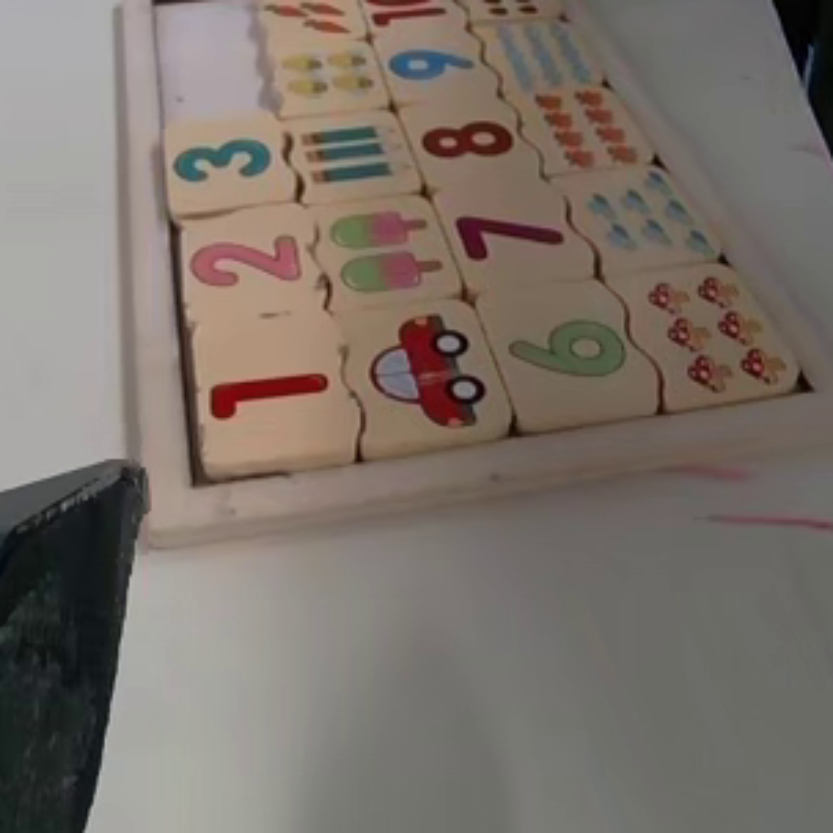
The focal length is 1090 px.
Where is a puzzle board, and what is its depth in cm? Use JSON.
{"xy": [432, 276], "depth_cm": 22.0}
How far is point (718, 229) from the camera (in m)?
0.236
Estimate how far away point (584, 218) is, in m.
0.234
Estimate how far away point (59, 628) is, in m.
0.080
